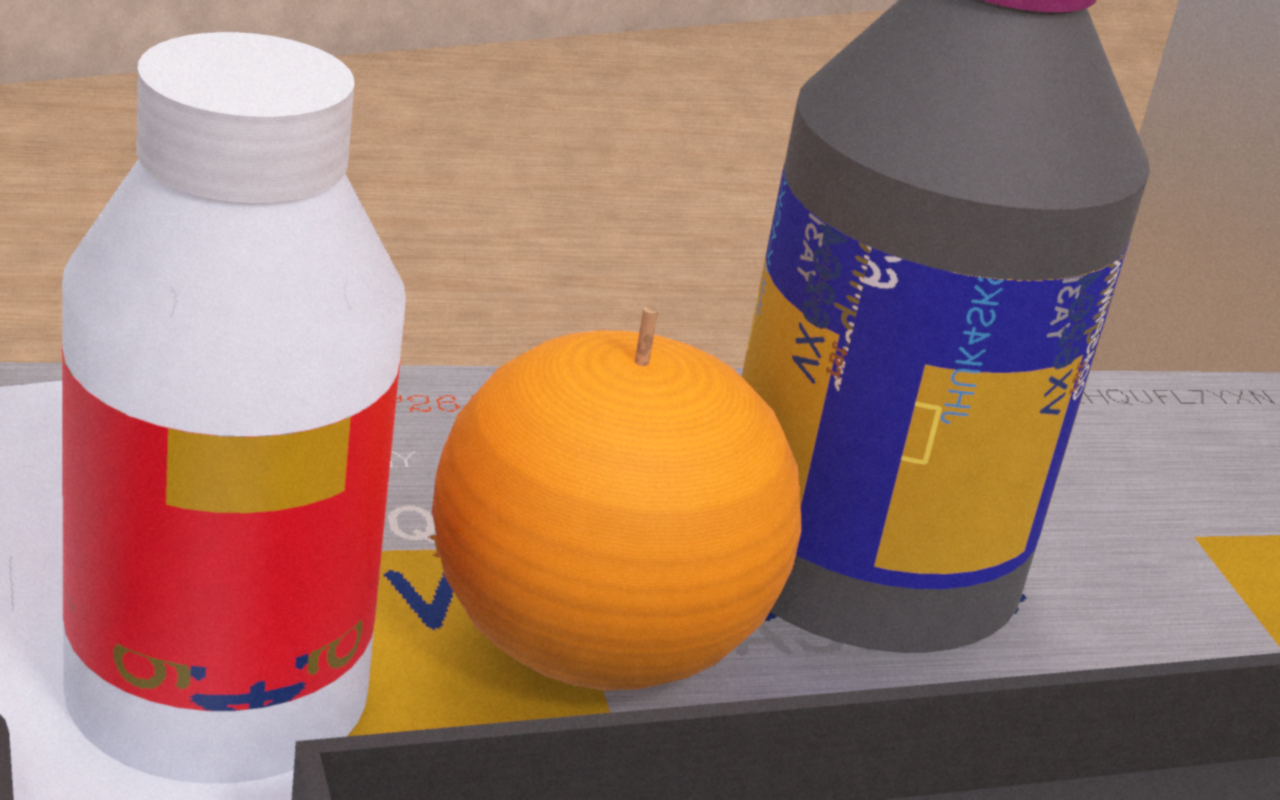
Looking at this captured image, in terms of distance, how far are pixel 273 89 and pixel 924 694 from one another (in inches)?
5.52

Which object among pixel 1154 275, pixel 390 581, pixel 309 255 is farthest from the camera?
pixel 1154 275

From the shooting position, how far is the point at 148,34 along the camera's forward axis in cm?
282.5

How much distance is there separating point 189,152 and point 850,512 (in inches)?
5.62

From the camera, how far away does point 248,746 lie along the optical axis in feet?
1.030

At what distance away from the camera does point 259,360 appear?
278mm

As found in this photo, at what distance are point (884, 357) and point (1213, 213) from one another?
1.451 m

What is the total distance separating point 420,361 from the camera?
7.439ft

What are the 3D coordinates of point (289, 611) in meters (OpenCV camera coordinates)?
(-0.053, 0.032, 0.303)

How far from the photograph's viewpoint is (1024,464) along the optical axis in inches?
14.07

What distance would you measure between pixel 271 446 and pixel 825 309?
107 mm

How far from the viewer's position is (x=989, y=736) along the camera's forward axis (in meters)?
0.331

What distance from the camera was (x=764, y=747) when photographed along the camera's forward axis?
0.316m

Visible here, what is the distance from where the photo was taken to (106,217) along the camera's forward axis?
287 mm

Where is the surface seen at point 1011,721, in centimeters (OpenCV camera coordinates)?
(6.2, 5.3, 33.1)

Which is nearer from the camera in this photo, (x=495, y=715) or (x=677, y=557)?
(x=677, y=557)

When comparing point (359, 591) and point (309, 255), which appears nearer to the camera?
point (309, 255)
